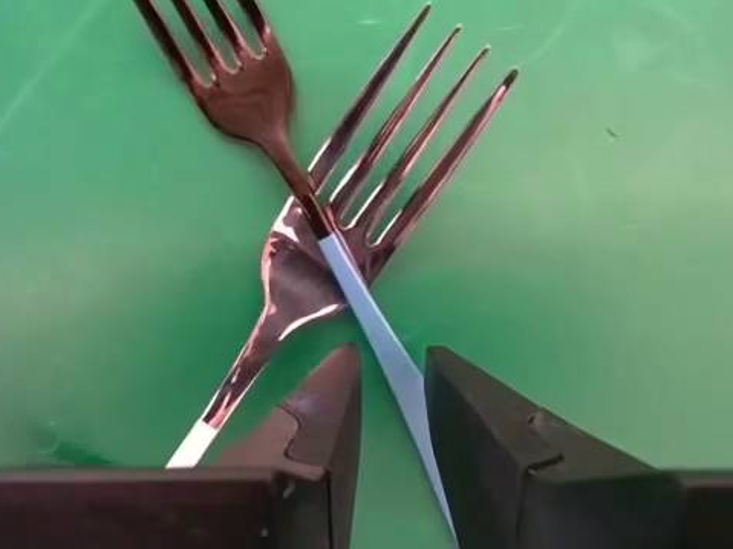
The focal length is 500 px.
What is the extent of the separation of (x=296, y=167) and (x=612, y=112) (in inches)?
2.90

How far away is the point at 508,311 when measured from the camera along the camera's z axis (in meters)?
0.121

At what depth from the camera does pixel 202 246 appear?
0.377ft

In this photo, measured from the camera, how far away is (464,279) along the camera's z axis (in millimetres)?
119

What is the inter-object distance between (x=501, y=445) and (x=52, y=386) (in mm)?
109

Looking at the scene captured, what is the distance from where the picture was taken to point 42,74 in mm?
108

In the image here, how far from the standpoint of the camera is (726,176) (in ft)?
0.389

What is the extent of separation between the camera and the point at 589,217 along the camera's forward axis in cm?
11.8

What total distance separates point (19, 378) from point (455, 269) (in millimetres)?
109

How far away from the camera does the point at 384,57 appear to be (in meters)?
0.111

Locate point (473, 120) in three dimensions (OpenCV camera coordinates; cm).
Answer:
(2.4, -3.5, 11.4)

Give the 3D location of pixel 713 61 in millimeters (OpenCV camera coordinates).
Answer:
(79, -48, 115)

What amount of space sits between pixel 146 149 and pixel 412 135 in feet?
0.200

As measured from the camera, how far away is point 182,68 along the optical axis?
109 mm

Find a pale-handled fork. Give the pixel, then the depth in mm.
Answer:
(381, 350), 117 mm
